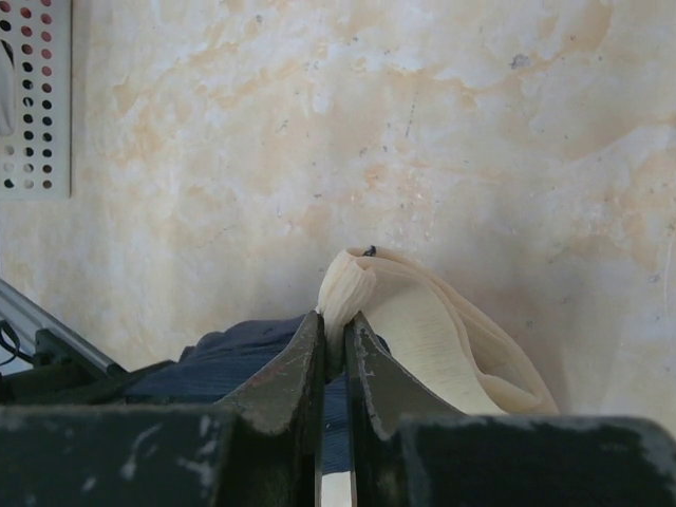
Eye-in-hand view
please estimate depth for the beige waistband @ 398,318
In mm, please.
about 150 mm
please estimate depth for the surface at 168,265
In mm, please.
about 367 mm
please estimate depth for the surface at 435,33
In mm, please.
about 210 mm
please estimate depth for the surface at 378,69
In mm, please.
about 231 mm
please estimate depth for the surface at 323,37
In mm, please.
about 251 mm
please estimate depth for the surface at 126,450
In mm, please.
about 32 mm
